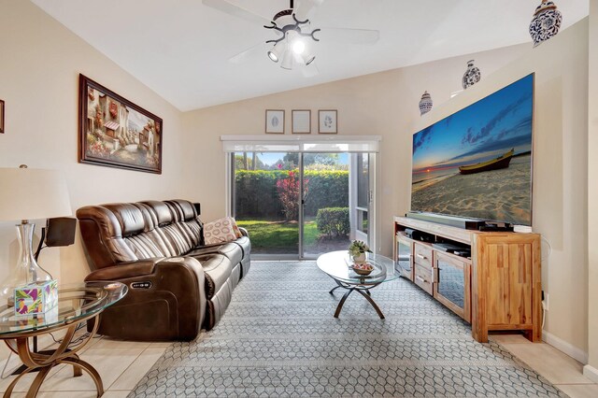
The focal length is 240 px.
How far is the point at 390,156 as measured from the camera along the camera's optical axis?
4.01 m

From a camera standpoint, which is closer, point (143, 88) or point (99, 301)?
point (99, 301)

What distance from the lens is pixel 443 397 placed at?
137 cm

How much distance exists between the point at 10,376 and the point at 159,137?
2.71 meters

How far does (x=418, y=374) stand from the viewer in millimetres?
1542

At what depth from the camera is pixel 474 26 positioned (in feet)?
9.55

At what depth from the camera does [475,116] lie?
7.54ft

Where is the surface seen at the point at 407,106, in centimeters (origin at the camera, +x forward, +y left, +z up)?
(397, -177, 152)

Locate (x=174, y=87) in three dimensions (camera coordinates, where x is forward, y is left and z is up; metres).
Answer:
(3.25, 1.66, 1.49)

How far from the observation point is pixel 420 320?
2.17 m

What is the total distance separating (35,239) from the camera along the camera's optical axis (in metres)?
1.76

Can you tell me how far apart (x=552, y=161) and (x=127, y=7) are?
3.39m

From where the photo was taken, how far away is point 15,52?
1.62 meters

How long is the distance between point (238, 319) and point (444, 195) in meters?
2.50

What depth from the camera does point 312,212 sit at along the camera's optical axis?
4.16 metres

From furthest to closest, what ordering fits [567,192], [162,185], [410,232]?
[162,185]
[410,232]
[567,192]

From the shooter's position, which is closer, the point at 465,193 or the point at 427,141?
the point at 465,193

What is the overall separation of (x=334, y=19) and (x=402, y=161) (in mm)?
2353

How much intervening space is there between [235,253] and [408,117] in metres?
3.41

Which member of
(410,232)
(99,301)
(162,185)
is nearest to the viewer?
(99,301)

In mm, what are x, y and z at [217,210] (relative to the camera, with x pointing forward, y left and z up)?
(4121, 1381, -197)

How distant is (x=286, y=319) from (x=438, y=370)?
3.92ft

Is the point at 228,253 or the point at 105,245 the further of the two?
the point at 228,253
